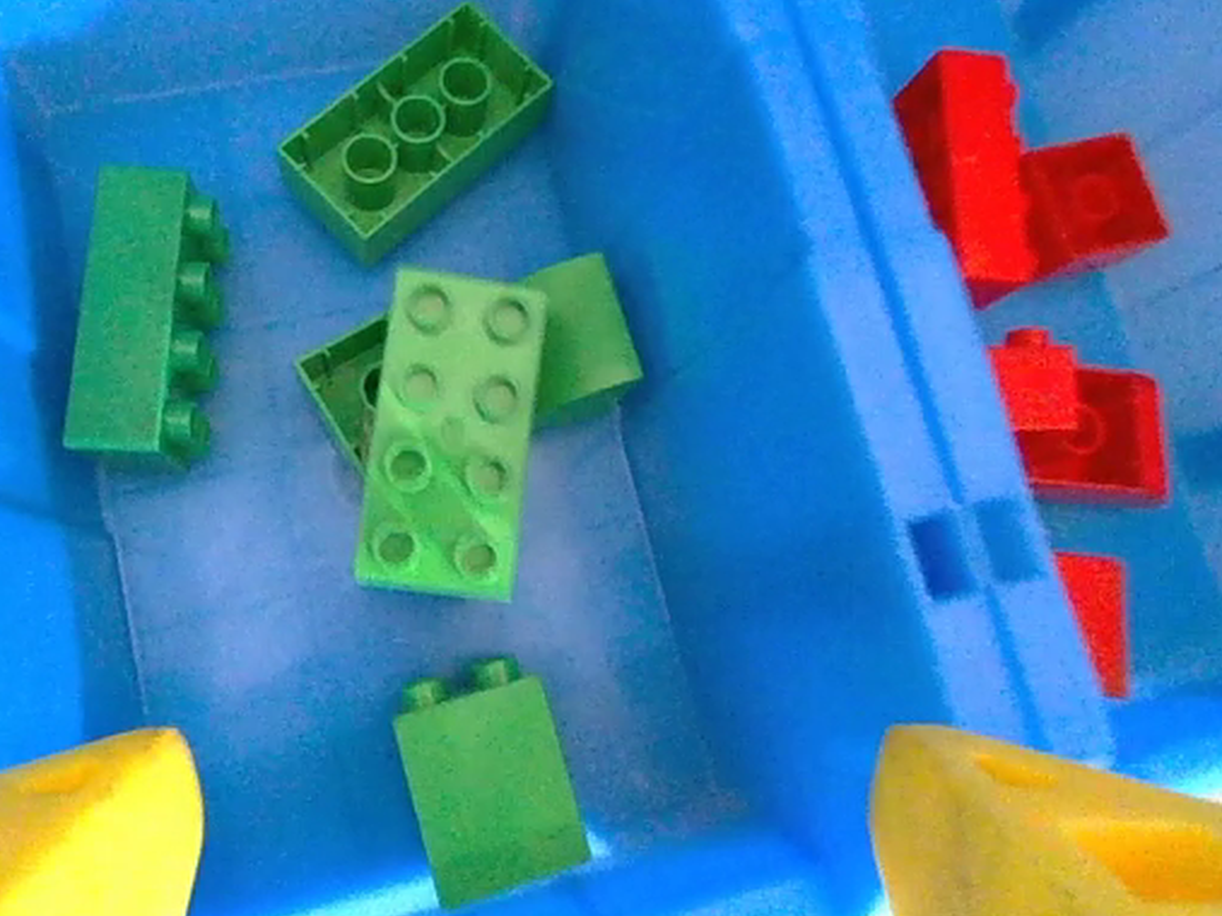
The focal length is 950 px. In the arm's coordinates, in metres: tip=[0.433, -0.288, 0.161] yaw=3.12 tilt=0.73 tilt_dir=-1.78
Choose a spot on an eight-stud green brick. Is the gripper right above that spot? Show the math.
Eight-stud green brick: pixel (150, 304)
Where the gripper would land: (454, 730)
Offset right in the image ≈ -0.067 m
Offset up in the image ≈ 0.088 m
Image right, in the arm's axes = (cos(yaw), sin(yaw)) = (cos(3.12), sin(3.12)) = (-1.000, 0.022)
Image up, in the arm's axes = (-sin(yaw), cos(yaw)) = (-0.022, -1.000)
Move = offset right × image right + offset up × image up = -0.067 × (-1.000, 0.022) + 0.088 × (-0.022, -1.000) = (0.065, -0.089) m
Target = tip + move = (0.433, -0.288) + (0.065, -0.089) = (0.498, -0.377) m
Length of the move = √(0.065² + (-0.089)²) = 0.110 m
Lined up (within 0.02 m)? 0.110 ≥ 0.02, so no
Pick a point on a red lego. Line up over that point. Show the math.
Red lego: pixel (955, 107)
Where the gripper would land: (454, 730)
Offset right in the image ≈ 0.128 m
Offset up in the image ≈ 0.152 m
Image right, in the arm's axes = (cos(yaw), sin(yaw)) = (cos(3.12), sin(3.12)) = (-1.000, 0.022)
Image up, in the arm's axes = (-sin(yaw), cos(yaw)) = (-0.022, -1.000)
Move = offset right × image right + offset up × image up = 0.128 × (-1.000, 0.022) + 0.152 × (-0.022, -1.000) = (-0.131, -0.149) m
Target = tip + move = (0.433, -0.288) + (-0.131, -0.149) = (0.302, -0.437) m
Length of the move = √((-0.131)² + (-0.149)²) = 0.198 m
Already lined up (within 0.02 m)? 0.198 ≥ 0.02, so no
